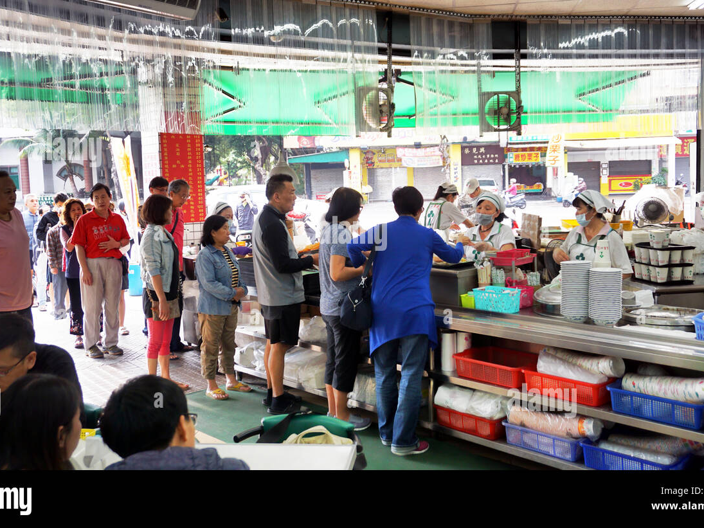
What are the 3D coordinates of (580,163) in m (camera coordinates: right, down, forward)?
(6.98, -3.08, 18.56)

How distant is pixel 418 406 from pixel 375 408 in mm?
624

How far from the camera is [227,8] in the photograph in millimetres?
5196

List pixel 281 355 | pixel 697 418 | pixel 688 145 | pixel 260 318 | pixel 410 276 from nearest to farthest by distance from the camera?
pixel 697 418 < pixel 410 276 < pixel 281 355 < pixel 260 318 < pixel 688 145

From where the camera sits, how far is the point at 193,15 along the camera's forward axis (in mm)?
4516

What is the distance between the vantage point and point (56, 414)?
1.64 m

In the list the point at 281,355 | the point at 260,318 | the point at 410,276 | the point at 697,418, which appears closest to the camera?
the point at 697,418

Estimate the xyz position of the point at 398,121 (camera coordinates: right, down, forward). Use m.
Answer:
(0.69, -2.11, 8.98)

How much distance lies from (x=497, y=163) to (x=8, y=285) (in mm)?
16553

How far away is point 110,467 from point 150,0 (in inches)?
142

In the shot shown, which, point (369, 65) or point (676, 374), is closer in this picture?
point (676, 374)

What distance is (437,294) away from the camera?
4004mm

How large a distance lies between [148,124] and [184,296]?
1784mm

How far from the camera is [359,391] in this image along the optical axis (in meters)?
4.32

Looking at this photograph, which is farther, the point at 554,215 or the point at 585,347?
the point at 554,215

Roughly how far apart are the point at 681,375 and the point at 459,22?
467 cm

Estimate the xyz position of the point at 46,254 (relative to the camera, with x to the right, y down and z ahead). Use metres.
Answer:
(-3.90, -0.12, 7.78)

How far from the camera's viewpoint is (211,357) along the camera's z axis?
4.82 metres

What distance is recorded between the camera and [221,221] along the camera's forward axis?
15.1 ft

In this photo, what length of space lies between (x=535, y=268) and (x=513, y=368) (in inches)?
88.9

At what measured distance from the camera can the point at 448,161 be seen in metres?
18.0

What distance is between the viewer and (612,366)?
307cm

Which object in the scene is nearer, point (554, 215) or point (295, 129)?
point (295, 129)
